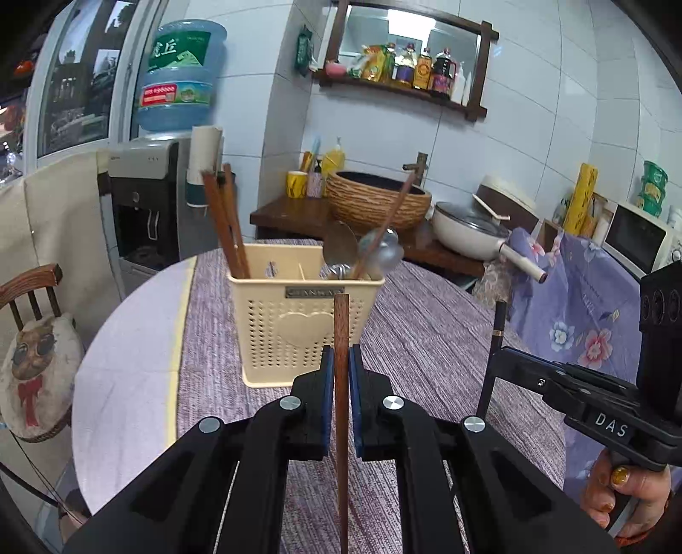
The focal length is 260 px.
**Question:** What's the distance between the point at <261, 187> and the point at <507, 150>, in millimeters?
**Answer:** 1079 mm

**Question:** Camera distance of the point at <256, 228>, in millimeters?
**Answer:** 878 mm

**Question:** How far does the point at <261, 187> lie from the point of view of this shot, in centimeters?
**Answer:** 81.8 cm

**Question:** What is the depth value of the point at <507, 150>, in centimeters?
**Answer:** 90.7 cm

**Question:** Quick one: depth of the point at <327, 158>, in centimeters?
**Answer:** 101.0 cm

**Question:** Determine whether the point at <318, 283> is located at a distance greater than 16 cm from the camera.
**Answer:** Yes

